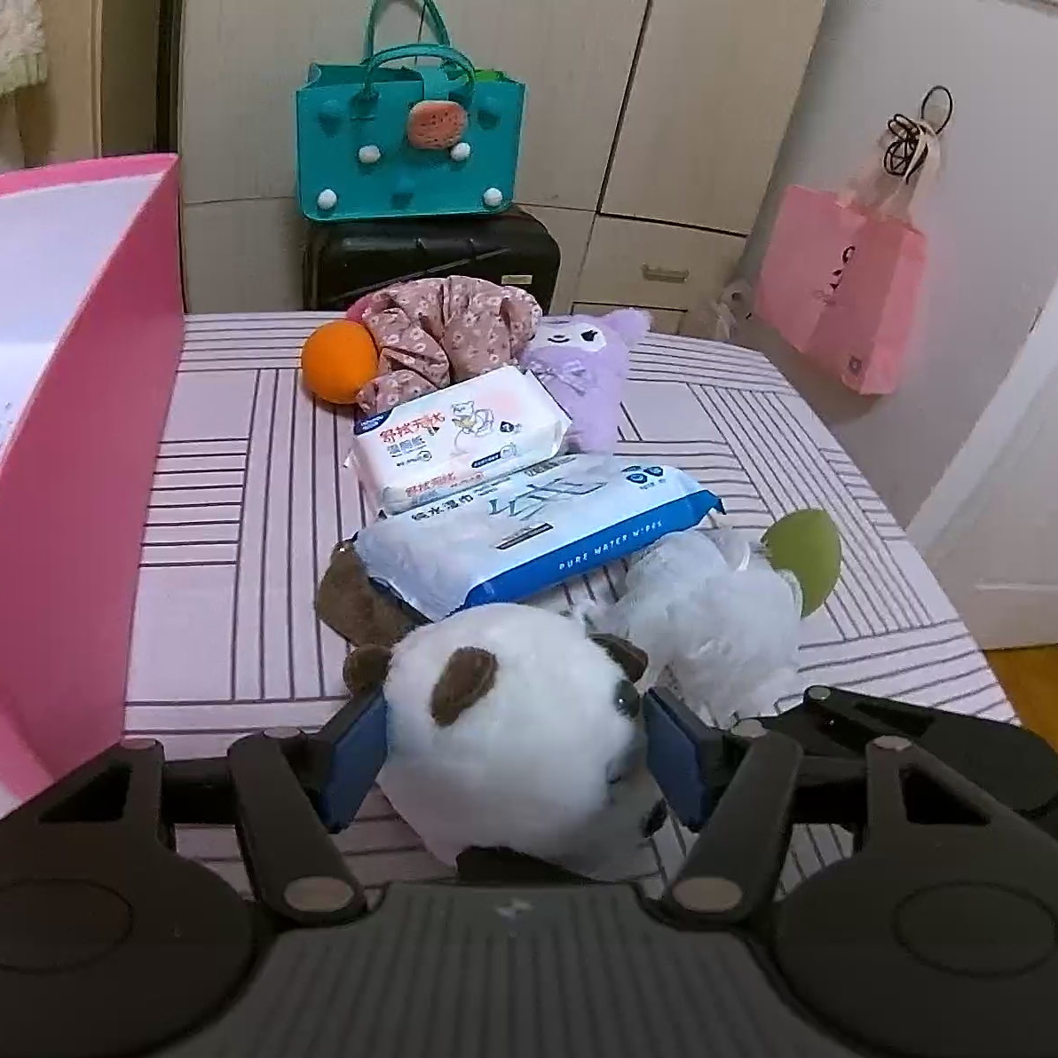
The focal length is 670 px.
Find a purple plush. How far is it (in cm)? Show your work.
Pixel: (591, 374)
Opposite edges: (522, 357), (624, 385)
Span in the image = sqrt((624 - 522)**2 + (385 - 357)**2) = 106 px
Actual span ~ 5.3 cm
Distance = focal length * actual span / span in the image = 670 * 5.3 / 106 = 33.5 cm
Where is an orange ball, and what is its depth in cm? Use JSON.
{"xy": [340, 360], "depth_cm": 28.8}
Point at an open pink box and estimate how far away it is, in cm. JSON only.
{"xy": [85, 445], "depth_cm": 16.3}
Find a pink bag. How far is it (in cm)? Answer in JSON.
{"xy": [840, 285], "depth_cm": 87.0}
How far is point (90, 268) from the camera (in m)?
0.280
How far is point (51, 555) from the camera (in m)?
0.134
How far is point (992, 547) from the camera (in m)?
0.925
